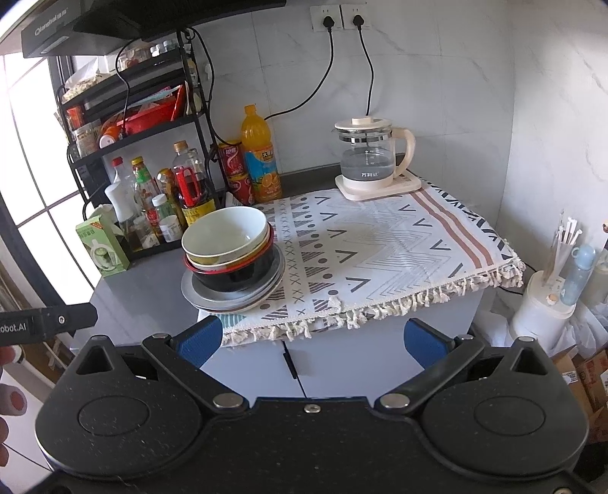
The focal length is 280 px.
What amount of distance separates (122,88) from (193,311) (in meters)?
0.651

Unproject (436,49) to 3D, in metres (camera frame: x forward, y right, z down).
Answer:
(0.670, 0.397, -0.643)

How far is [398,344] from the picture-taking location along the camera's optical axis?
0.574 m

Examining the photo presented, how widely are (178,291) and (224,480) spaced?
0.578m

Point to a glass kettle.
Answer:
[369, 160]

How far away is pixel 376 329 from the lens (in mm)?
531

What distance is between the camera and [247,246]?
41.2cm

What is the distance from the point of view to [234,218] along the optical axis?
51.2cm

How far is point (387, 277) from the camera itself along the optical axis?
493 mm

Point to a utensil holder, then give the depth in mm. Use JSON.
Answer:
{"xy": [555, 265], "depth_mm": 634}

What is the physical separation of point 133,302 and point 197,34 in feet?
2.175

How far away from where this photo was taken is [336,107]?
0.750m

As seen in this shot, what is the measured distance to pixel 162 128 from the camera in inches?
20.76

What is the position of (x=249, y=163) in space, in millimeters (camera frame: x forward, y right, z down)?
(725, -168, -234)

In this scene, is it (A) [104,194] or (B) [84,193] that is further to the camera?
(A) [104,194]

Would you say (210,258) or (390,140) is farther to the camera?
(390,140)

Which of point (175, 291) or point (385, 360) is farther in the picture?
point (385, 360)

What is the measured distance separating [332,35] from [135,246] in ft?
2.610

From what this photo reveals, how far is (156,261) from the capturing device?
644 mm

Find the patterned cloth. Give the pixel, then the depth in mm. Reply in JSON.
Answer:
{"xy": [380, 243], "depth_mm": 568}

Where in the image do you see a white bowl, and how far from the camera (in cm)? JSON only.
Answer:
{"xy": [224, 232], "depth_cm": 51.1}
